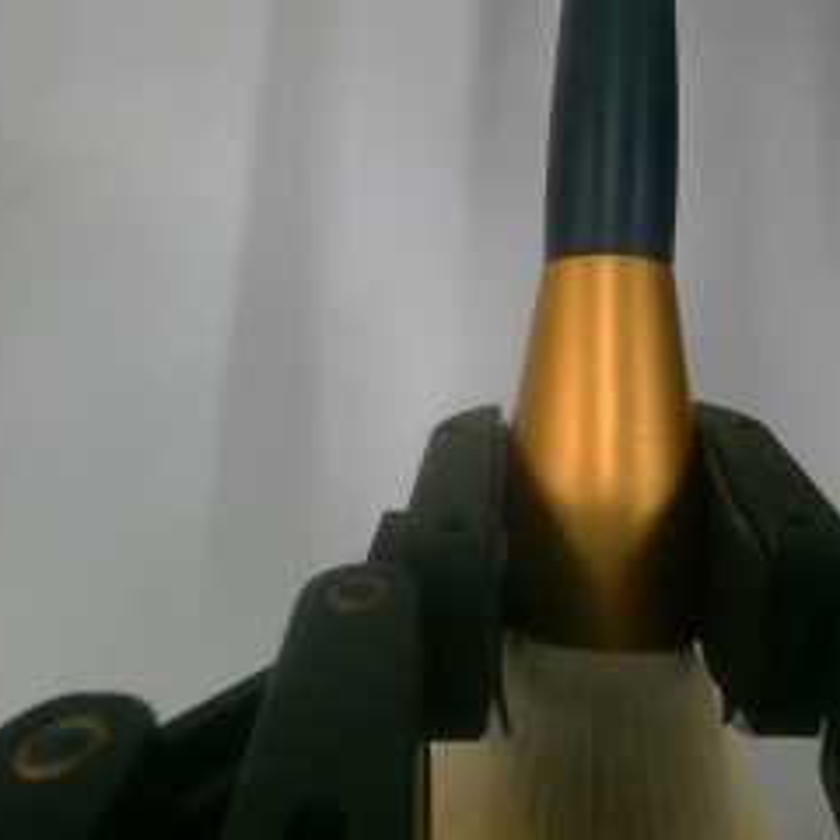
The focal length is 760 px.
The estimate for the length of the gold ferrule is 1.6 in.
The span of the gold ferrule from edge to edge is 0.8 in.
